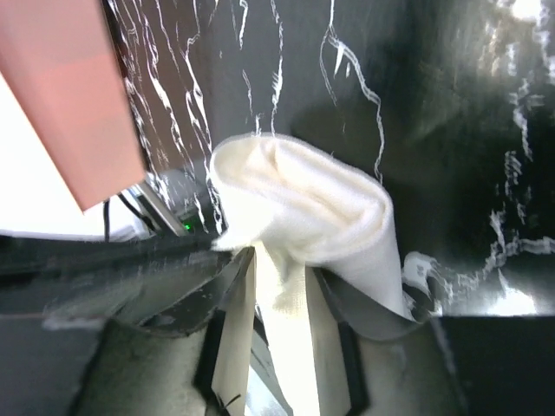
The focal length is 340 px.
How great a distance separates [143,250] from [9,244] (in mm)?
47

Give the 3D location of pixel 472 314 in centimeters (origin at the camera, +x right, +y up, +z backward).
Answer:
(6.5, -3.5, -11.4)

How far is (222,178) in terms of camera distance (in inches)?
5.35

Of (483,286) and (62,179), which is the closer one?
(483,286)

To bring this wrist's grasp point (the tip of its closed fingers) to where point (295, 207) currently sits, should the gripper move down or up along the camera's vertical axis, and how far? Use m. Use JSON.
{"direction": "up", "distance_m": 0.021}

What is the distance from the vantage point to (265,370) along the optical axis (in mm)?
392

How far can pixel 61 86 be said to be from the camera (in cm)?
26.4

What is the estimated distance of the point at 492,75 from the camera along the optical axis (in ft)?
0.251

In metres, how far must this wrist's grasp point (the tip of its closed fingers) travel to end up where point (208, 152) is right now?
0.111

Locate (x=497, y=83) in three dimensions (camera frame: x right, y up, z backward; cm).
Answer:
(4.9, 2.9, -7.7)

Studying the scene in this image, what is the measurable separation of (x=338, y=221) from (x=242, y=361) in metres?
0.056

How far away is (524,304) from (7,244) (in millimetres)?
172

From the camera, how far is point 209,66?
17.4 cm

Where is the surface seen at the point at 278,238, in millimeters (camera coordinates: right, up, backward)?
(-1, -10, -128)

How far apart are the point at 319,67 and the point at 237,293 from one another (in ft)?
0.261

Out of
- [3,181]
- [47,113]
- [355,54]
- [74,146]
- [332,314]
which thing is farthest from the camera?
[3,181]

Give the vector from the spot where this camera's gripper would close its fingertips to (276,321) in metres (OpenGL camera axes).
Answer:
(-0.001, -0.033, -0.011)

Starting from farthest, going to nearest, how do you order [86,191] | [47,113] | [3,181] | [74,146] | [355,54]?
[3,181]
[86,191]
[74,146]
[47,113]
[355,54]

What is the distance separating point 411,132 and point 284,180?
54 mm

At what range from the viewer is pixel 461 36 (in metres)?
0.078

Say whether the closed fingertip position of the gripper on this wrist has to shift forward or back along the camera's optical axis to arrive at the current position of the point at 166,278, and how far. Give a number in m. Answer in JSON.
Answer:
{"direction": "back", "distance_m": 0.023}

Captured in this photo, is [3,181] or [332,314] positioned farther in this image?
[3,181]

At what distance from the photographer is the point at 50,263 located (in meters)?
0.120

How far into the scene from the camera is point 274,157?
0.142m

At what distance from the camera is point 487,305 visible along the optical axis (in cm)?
10.8

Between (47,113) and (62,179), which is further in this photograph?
(62,179)

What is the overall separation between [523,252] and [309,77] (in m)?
0.087
